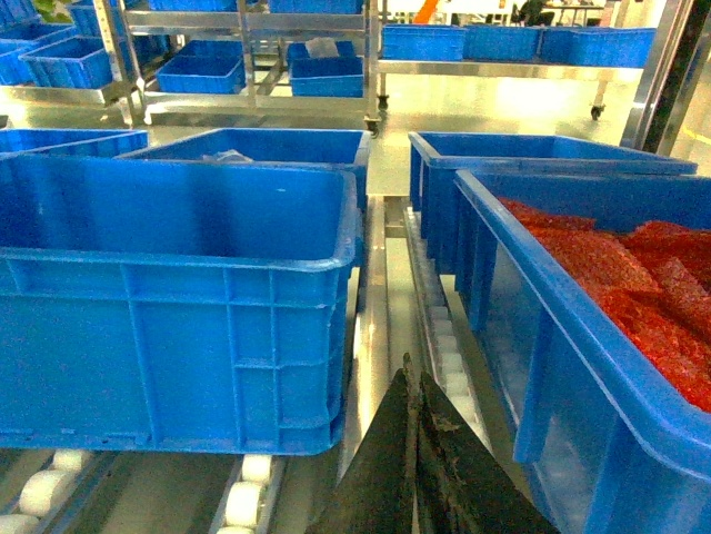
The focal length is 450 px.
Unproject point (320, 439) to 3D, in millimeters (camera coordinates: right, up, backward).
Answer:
(-32, -123, -334)

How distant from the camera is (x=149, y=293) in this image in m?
0.276

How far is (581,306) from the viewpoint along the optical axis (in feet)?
0.736

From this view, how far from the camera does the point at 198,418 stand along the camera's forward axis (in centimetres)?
32.1

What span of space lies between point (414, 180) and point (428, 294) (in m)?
0.355

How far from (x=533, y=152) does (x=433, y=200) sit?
46.3 cm

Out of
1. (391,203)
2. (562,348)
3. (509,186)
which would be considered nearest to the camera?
(562,348)

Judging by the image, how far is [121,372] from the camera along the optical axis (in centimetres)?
30.2

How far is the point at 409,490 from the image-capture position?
0.065 metres

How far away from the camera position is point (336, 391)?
1.103 ft

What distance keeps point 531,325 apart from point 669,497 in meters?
0.172

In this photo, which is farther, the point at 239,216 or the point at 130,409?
the point at 239,216

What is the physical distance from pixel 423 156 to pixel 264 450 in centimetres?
48.1

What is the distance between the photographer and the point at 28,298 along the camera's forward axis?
27.7cm

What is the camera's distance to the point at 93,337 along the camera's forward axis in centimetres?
29.0

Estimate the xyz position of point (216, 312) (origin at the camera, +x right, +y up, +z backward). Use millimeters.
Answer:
(-93, -23, -282)

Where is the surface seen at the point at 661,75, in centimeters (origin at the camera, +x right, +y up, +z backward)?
(50.8, 34.4, -75.5)

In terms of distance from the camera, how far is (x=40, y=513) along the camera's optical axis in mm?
305

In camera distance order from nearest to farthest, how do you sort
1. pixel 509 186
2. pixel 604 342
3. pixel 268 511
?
1. pixel 604 342
2. pixel 268 511
3. pixel 509 186

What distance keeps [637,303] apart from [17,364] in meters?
0.477

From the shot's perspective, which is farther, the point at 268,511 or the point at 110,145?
the point at 110,145

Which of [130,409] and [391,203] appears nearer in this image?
[130,409]

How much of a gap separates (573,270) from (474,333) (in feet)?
0.412
